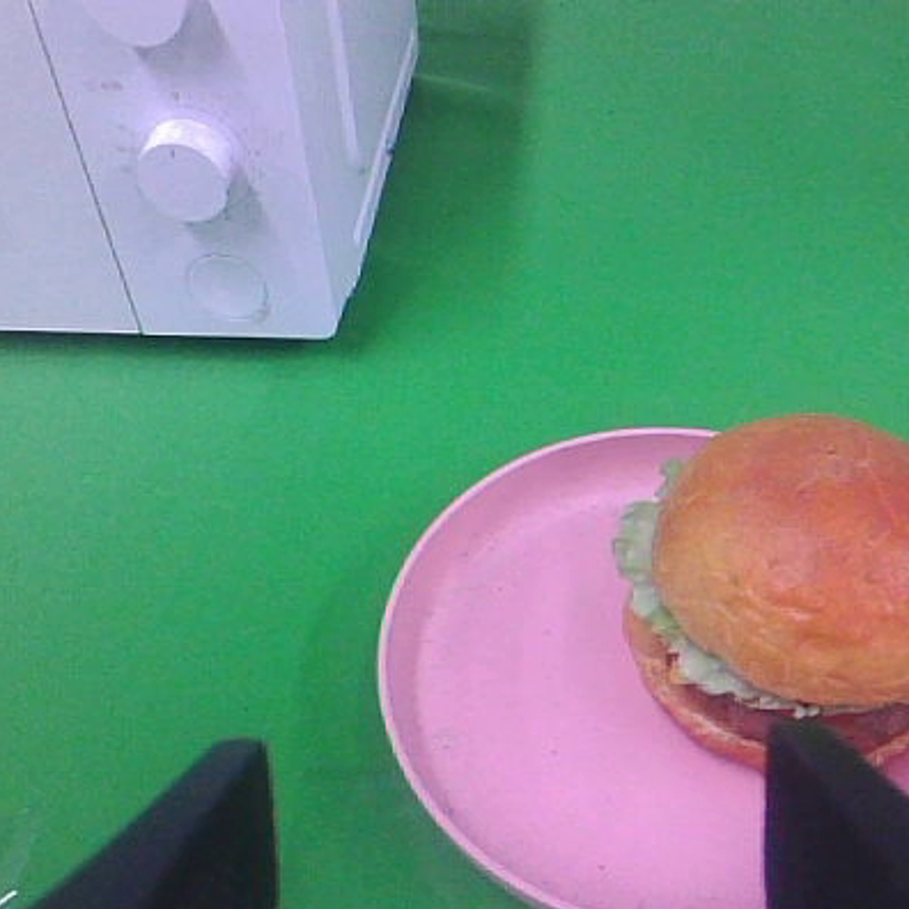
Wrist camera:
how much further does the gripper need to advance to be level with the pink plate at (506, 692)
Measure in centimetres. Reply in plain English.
In the gripper's forward direction, the gap from the tips to the pink plate at (506, 692) measures 26.2 cm.
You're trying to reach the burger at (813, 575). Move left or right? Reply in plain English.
To bring the tool in line with the burger at (813, 575), nudge it right.
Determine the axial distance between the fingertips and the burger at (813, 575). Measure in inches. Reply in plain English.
Along the gripper's pointing direction, the burger at (813, 575) lies ahead of the fingertips by 7.6 in.
